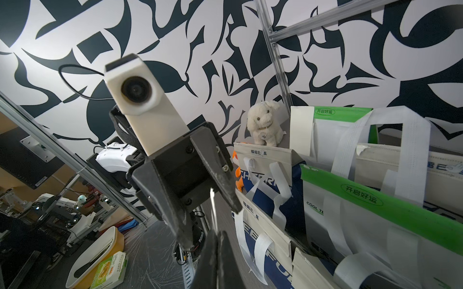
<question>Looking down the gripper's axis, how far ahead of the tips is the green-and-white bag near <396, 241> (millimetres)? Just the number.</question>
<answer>71</answer>
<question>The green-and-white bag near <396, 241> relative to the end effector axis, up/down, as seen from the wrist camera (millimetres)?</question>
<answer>down: 103</answer>
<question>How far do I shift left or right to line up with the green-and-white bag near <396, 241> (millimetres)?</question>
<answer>right: 217</answer>
